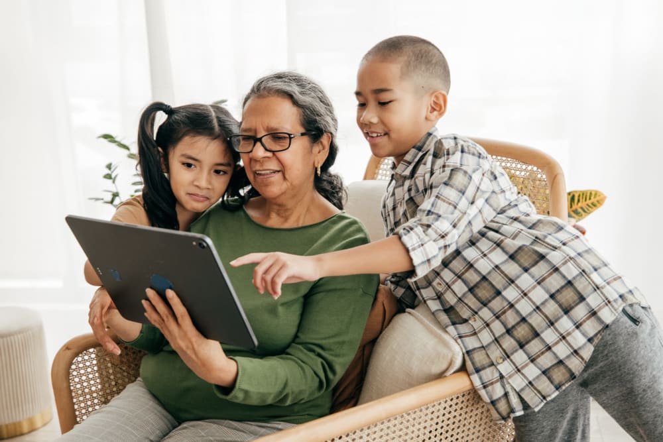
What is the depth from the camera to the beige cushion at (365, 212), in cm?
184.6
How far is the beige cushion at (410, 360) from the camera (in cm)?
134.1
